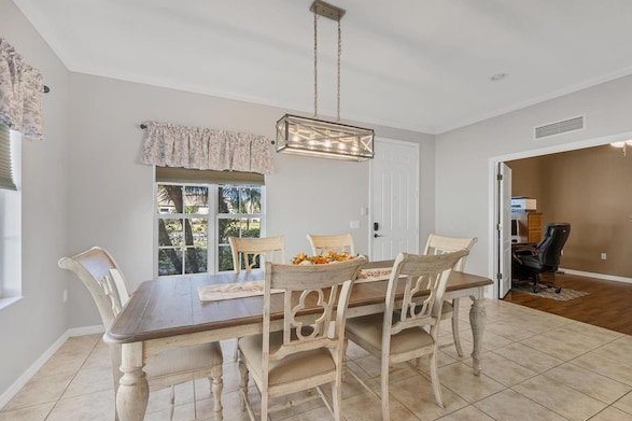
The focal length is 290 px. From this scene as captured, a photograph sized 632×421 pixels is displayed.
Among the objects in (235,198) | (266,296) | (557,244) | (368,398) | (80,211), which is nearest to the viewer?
(266,296)

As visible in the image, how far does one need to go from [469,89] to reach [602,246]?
453cm

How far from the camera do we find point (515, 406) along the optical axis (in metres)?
1.82

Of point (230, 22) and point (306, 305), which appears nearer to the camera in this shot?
point (306, 305)

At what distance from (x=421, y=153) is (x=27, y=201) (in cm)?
494

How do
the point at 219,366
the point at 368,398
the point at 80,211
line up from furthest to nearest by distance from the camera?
the point at 80,211, the point at 368,398, the point at 219,366

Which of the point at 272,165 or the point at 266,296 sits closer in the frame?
the point at 266,296

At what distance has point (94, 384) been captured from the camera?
6.94 ft

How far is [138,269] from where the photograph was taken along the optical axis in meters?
3.19

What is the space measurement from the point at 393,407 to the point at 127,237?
9.90 ft

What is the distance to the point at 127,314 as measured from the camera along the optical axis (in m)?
1.42

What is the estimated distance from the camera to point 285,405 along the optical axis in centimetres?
181

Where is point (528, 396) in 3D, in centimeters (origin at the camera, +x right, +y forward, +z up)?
(147, 192, -129)

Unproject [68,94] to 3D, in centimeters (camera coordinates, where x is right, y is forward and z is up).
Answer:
(-244, 294, 115)

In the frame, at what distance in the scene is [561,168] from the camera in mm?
5965

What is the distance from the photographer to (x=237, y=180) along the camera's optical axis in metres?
3.53

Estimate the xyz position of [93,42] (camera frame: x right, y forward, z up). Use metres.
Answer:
(-1.95, 2.61, 1.47)

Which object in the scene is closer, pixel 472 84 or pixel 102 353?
pixel 102 353

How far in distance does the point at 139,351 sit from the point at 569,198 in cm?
762

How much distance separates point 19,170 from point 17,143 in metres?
0.20

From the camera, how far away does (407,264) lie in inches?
61.6

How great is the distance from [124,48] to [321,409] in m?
3.39

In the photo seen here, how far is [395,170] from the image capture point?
4.70 metres
